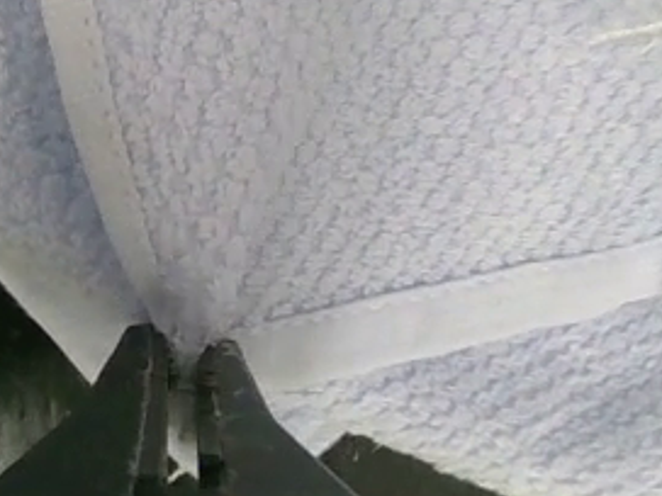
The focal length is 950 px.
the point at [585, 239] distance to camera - 17.4 cm
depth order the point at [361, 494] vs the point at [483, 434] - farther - the point at [483, 434]
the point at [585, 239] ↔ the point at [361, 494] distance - 10.0 cm
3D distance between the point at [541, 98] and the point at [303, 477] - 9.2 cm
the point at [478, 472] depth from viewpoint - 18.3 cm
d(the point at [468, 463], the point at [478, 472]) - 0.4 cm
